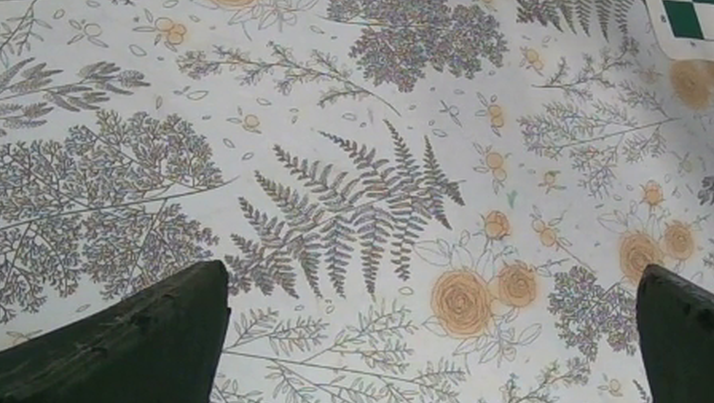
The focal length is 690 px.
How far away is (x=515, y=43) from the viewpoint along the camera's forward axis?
47.8 cm

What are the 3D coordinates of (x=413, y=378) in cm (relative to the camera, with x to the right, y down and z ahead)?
(3.2, 9.7, 37.7)

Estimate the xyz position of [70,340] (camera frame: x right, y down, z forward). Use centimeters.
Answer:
(-4.0, 2.0, 10.2)

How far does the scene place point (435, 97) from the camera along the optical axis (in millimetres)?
440

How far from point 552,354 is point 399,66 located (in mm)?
204

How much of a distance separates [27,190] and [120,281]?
0.200 ft

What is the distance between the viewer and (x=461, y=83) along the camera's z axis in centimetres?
45.1

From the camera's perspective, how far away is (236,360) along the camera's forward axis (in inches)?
13.80

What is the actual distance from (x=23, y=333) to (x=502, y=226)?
0.868 feet

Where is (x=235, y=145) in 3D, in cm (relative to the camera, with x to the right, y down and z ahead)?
(-6.5, -3.1, 38.5)

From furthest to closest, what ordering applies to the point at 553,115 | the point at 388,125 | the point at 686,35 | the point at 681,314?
the point at 686,35, the point at 553,115, the point at 388,125, the point at 681,314

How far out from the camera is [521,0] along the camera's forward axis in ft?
1.616

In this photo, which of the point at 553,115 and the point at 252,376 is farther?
the point at 553,115

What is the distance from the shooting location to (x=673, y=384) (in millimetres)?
119

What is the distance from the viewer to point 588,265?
440mm

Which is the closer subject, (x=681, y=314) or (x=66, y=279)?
(x=681, y=314)

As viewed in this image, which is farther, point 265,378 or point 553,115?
point 553,115

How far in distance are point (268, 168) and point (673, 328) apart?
29.1cm

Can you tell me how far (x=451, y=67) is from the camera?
1.484ft

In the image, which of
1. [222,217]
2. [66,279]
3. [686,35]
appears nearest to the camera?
[66,279]

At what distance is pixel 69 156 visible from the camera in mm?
355

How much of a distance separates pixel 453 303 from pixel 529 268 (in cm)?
6.0

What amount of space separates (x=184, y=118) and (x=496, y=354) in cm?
22.1
